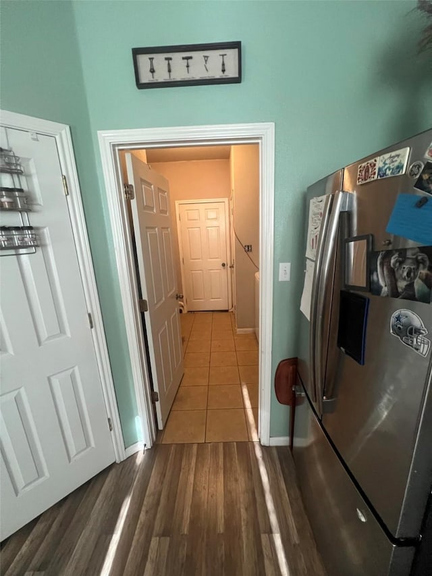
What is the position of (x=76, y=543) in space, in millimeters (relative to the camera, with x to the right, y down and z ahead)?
(-713, 1308, 1137)

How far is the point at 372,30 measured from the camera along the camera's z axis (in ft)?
3.51

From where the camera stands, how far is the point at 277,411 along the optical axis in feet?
5.04

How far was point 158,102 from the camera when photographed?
1.16 meters

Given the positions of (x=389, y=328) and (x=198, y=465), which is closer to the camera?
(x=389, y=328)

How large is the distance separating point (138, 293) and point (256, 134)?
115 centimetres

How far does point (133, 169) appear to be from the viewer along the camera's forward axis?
4.50 ft

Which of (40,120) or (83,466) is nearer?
(40,120)

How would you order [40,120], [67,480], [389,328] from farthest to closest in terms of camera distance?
[67,480]
[40,120]
[389,328]

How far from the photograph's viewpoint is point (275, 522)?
1177mm

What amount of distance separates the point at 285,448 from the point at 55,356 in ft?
5.32

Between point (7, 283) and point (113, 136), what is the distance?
0.91m

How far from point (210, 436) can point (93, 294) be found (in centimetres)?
135

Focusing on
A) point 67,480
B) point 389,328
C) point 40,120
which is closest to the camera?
point 389,328

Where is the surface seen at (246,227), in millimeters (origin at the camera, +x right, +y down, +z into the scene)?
(448, -877, 3246)

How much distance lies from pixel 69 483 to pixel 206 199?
3.96 m

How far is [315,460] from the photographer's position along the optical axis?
3.44ft

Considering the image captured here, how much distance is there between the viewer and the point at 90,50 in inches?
44.1

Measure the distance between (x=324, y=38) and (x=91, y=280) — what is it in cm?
171

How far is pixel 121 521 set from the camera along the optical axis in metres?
1.22

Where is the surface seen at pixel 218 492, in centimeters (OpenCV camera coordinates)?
(1, 123, 133)

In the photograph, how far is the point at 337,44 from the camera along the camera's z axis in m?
1.08
